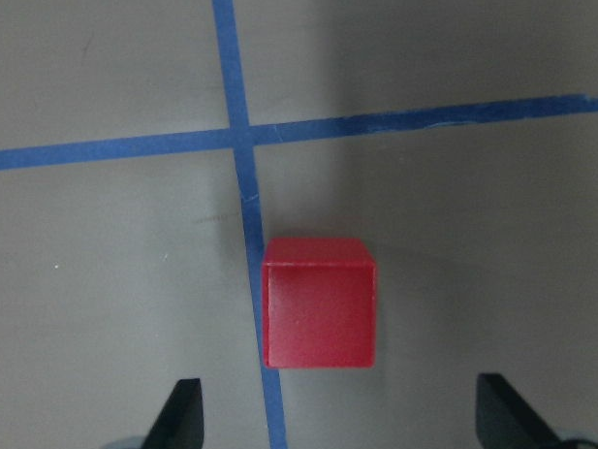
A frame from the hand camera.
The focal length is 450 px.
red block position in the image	x=318, y=303
